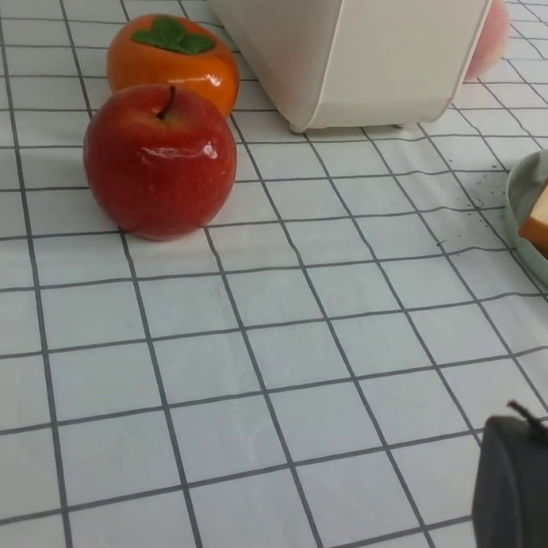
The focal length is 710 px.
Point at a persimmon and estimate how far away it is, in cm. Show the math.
Position in the image: (174, 57)
Endpoints: (109, 46), (239, 74)
Size in pixels = √((239 - 109)² + (74 - 46)²) = 133 px
True size ≈ 8.1 cm
Depth = focal length · true size / size in pixels = 710 · 8.1 / 133 = 43.2 cm
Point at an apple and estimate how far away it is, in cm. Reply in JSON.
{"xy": [160, 162], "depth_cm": 35.4}
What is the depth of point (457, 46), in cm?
46.8
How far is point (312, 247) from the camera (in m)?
0.423
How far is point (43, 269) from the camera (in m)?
0.368
